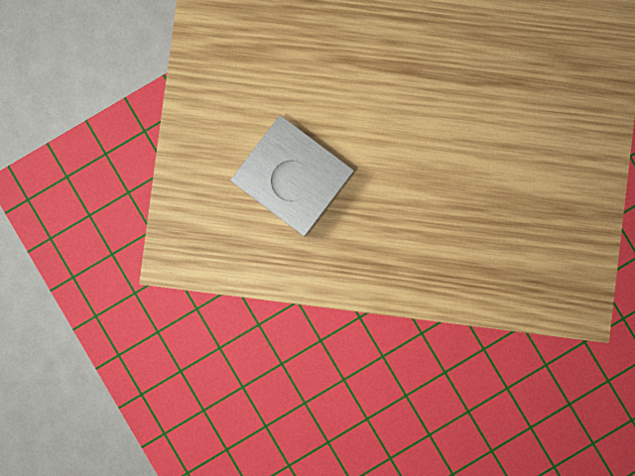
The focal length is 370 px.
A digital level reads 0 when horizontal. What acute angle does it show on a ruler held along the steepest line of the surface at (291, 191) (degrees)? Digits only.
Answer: 0
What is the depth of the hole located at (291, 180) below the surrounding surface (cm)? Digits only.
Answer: 0.3
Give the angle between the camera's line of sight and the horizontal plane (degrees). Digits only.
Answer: 89
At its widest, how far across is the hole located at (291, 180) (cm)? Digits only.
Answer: 3.7
